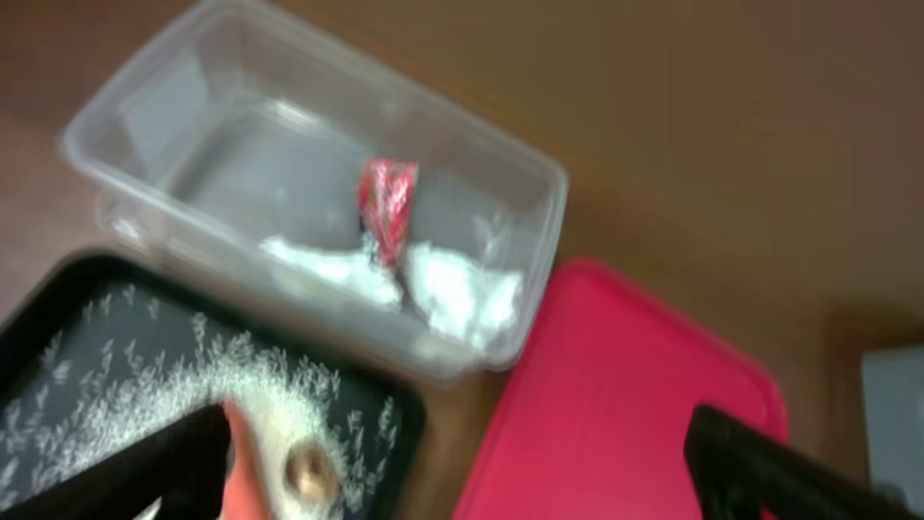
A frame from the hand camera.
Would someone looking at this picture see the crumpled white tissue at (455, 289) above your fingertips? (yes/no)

yes

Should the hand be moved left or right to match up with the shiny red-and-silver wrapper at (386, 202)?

left

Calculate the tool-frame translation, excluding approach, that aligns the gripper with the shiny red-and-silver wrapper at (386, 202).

left 7.0 cm / down 6.9 cm

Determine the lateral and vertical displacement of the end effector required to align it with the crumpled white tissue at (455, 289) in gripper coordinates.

left 0.6 cm / down 11.7 cm

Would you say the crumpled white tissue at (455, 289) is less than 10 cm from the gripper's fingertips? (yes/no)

no

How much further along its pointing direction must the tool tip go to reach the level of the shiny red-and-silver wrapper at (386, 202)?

33.8 cm

